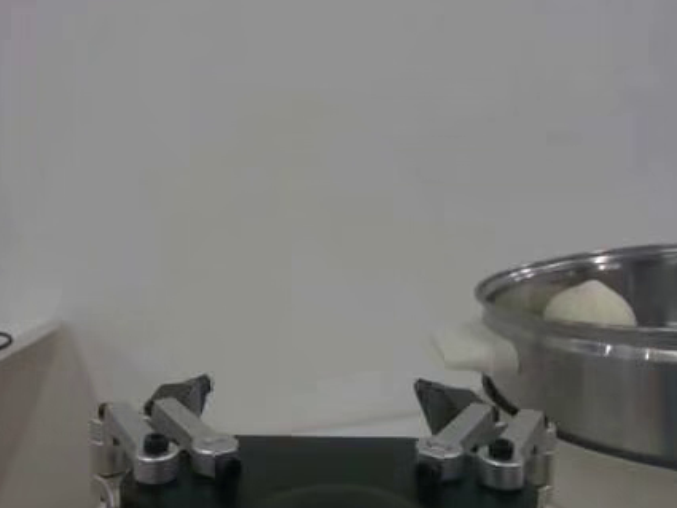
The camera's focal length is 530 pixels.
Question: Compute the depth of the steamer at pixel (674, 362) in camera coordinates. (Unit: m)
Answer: 0.271 m

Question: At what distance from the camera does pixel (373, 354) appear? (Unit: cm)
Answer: 69.9 cm

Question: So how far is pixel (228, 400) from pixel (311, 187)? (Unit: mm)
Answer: 305 mm

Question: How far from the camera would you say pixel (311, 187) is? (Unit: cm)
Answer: 67.4 cm

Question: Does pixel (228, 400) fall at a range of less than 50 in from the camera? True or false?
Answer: True

